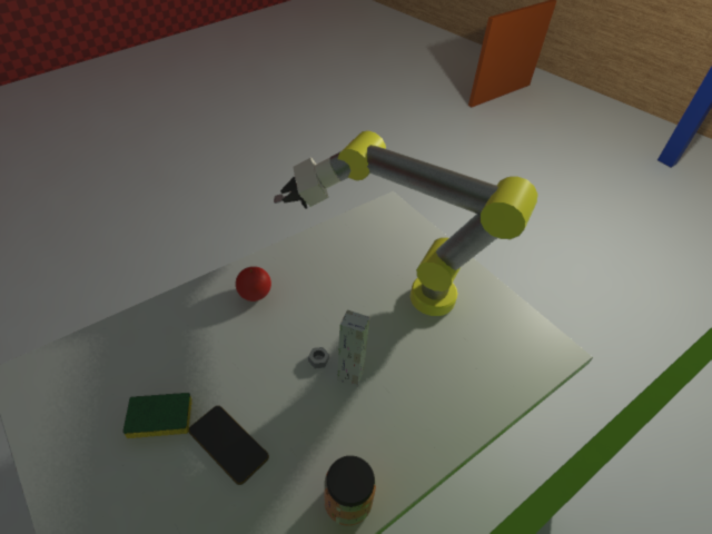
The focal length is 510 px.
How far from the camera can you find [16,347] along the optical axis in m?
1.837

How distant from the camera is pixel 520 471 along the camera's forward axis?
162.4 centimetres

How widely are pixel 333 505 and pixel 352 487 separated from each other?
0.144 feet

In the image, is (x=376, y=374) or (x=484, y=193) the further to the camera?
(x=376, y=374)

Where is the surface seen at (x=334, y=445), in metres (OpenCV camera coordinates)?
(-0.041, 0.338, 0.959)

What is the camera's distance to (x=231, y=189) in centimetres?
251.5

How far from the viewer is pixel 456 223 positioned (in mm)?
2432

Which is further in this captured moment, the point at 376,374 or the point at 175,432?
the point at 376,374

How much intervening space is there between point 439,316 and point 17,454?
2.888 ft

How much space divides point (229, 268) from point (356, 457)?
604mm

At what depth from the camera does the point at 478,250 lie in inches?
40.36

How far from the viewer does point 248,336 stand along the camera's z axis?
3.667 ft

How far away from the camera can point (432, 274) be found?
43.26 inches

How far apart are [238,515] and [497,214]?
0.694 metres

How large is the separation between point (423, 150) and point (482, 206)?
1.961 meters

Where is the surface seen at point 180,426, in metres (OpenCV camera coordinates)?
(-0.325, 0.296, 0.940)

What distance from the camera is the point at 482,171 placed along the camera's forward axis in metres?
2.729

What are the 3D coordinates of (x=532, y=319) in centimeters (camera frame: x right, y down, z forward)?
(41.4, 12.4, 119.2)

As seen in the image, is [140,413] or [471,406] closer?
[140,413]

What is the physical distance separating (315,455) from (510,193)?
601 millimetres

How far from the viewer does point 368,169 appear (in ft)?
3.788
